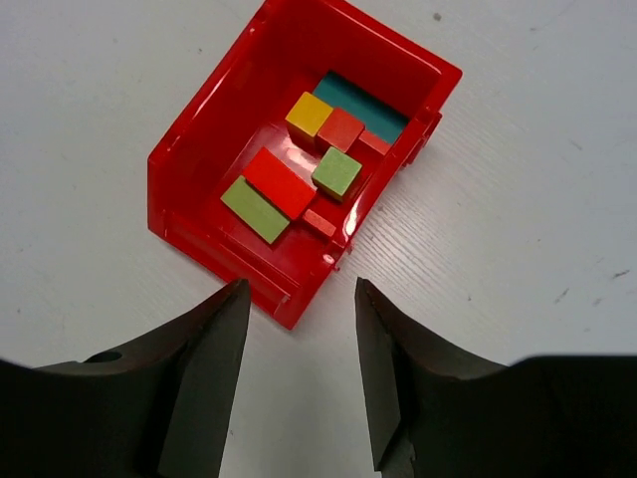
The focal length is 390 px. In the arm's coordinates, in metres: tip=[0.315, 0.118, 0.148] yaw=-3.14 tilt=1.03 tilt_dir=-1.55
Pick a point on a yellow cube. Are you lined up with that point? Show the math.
Yellow cube: pixel (310, 114)
Spot straight below the gripper: (311, 292)
Gap right in the picture ≈ -0.004 m
Gap up in the picture ≈ 0.122 m
Picture right, in the arm's axes = (cos(yaw), sin(yaw)) = (cos(-3.14), sin(-3.14)) = (-1.000, -0.002)
Picture up, in the arm's axes = (-sin(yaw), cos(yaw)) = (0.002, -1.000)
Move = gap right × picture right + gap up × picture up = -0.004 × (-1.000, -0.002) + 0.122 × (0.002, -1.000) = (0.004, -0.122) m
New position = tip + move = (0.315, 0.118) + (0.004, -0.122) = (0.319, -0.004) m
Distance to move = √(0.004² + (-0.122)²) = 0.122 m
Lined up (within 0.02 m)? 0.122 ≥ 0.02, so no
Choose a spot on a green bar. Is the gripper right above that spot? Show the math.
Green bar: pixel (255, 209)
Spot straight below the gripper: (311, 292)
Gap right in the picture ≈ -0.042 m
Gap up in the picture ≈ 0.058 m
Picture right, in the arm's axes = (cos(yaw), sin(yaw)) = (cos(-3.14), sin(-3.14)) = (-1.000, -0.002)
Picture up, in the arm's axes = (-sin(yaw), cos(yaw)) = (0.002, -1.000)
Move = gap right × picture right + gap up × picture up = -0.042 × (-1.000, -0.002) + 0.058 × (0.002, -1.000) = (0.042, -0.058) m
New position = tip + move = (0.315, 0.118) + (0.042, -0.058) = (0.357, 0.060) m
Distance to move = √(0.042² + (-0.058)²) = 0.072 m
Lined up (within 0.02 m)? 0.072 ≥ 0.02, so no
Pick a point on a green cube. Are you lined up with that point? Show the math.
Green cube: pixel (336, 172)
Spot straight below the gripper: (311, 292)
Gap right in the picture ≈ 0.015 m
Gap up in the picture ≈ 0.078 m
Picture right, in the arm's axes = (cos(yaw), sin(yaw)) = (cos(-3.14), sin(-3.14)) = (-1.000, -0.002)
Picture up, in the arm's axes = (-sin(yaw), cos(yaw)) = (0.002, -1.000)
Move = gap right × picture right + gap up × picture up = 0.015 × (-1.000, -0.002) + 0.078 × (0.002, -1.000) = (-0.015, -0.078) m
New position = tip + move = (0.315, 0.118) + (-0.015, -0.078) = (0.300, 0.040) m
Distance to move = √((-0.015)² + (-0.078)²) = 0.079 m
Lined up (within 0.02 m)? 0.079 ≥ 0.02, so no
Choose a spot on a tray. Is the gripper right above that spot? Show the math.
Tray: pixel (199, 149)
Spot straight below the gripper: (311, 292)
Gap right in the picture ≈ -0.071 m
Gap up in the picture ≈ 0.087 m
Picture right, in the arm's axes = (cos(yaw), sin(yaw)) = (cos(-3.14), sin(-3.14)) = (-1.000, -0.002)
Picture up, in the arm's axes = (-sin(yaw), cos(yaw)) = (0.002, -1.000)
Move = gap right × picture right + gap up × picture up = -0.071 × (-1.000, -0.002) + 0.087 × (0.002, -1.000) = (0.071, -0.087) m
New position = tip + move = (0.315, 0.118) + (0.071, -0.087) = (0.386, 0.031) m
Distance to move = √(0.071² + (-0.087)²) = 0.112 m
Lined up (within 0.02 m)? 0.112 ≥ 0.02, so no
